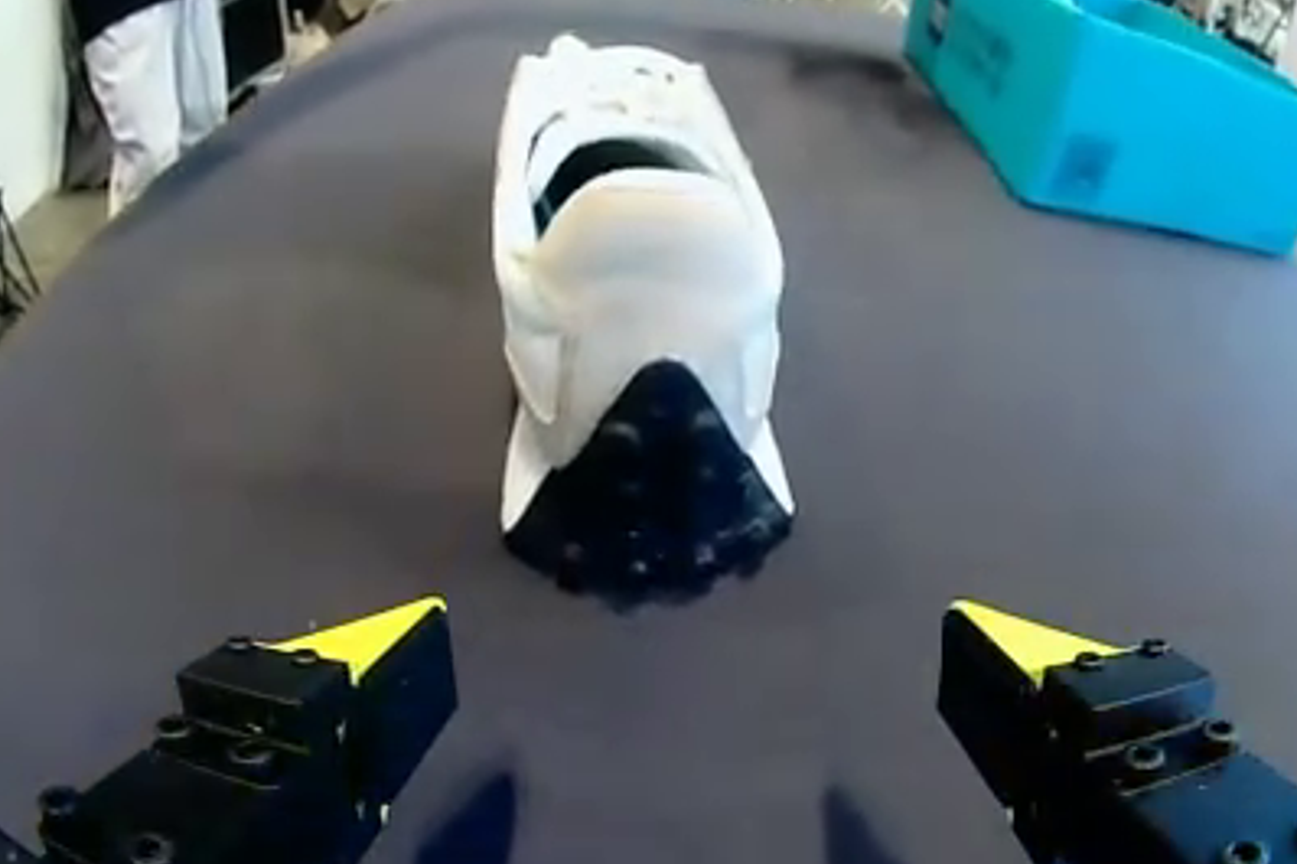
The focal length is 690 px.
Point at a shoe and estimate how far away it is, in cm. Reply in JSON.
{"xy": [624, 298], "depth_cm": 15.0}
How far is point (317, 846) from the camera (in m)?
0.058
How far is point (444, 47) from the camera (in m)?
0.610
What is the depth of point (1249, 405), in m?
0.290
